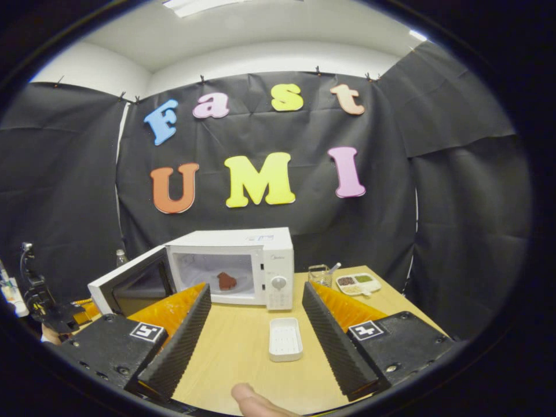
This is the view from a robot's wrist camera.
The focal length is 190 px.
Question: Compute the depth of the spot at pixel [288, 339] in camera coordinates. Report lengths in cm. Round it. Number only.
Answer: 35

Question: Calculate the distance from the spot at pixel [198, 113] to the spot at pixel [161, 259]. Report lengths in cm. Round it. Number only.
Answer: 100

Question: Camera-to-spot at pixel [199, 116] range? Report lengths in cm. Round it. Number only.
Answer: 96

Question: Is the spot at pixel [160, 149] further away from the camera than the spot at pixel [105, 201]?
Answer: yes

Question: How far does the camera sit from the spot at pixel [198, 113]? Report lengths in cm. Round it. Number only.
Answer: 96

